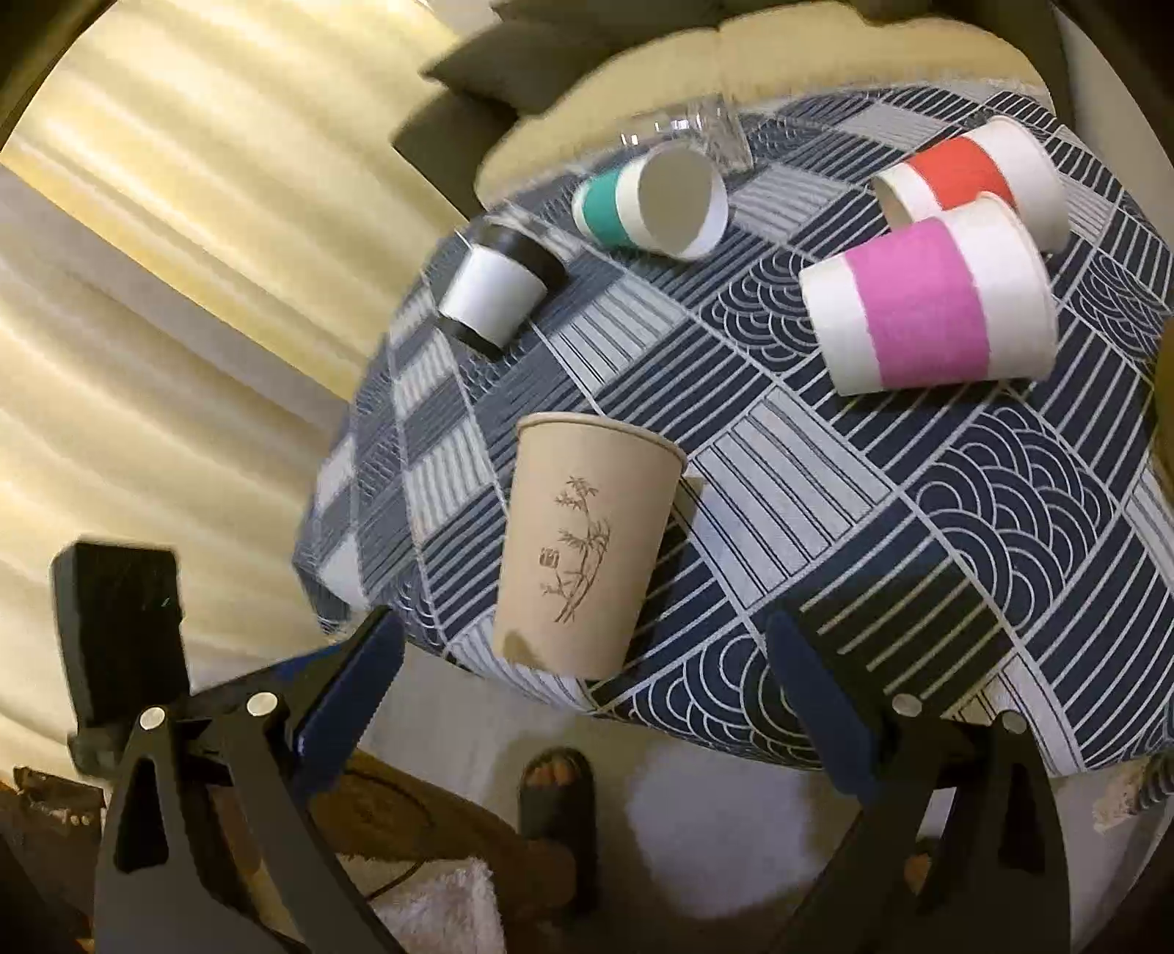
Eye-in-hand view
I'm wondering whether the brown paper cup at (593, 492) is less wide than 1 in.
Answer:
no
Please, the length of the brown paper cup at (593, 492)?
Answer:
around 8.8 cm
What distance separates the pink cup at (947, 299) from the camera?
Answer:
The pink cup at (947, 299) sits about 9.9 cm away.
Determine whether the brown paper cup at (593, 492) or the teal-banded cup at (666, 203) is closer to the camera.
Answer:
It's the brown paper cup.
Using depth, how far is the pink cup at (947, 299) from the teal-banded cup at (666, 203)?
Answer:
Estimated: 17.6 cm.
